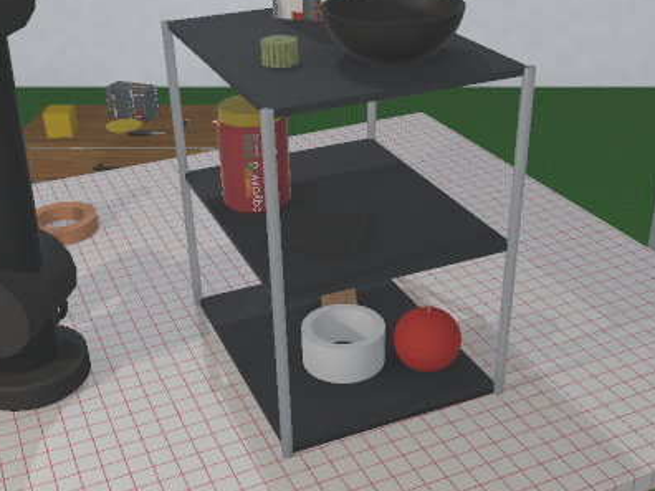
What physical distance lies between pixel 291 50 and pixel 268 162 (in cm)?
14.6

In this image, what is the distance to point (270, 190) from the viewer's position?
77.6 centimetres

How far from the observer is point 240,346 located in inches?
43.08

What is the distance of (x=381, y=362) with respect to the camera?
104.1cm

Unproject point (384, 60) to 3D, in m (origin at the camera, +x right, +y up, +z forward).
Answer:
(0.053, 0.172, 0.832)

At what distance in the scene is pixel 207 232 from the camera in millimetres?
1391

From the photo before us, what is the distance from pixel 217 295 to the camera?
1206 mm

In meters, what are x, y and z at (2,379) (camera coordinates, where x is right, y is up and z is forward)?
(-0.373, -0.153, 0.998)

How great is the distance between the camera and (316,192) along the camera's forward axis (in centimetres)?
104.7

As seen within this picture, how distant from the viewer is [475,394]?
1.001 m

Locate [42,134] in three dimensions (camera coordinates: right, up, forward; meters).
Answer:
(-0.730, 0.282, 2.265)

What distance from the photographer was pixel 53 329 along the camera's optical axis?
1022mm

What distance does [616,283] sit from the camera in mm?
1223

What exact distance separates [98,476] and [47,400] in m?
0.145
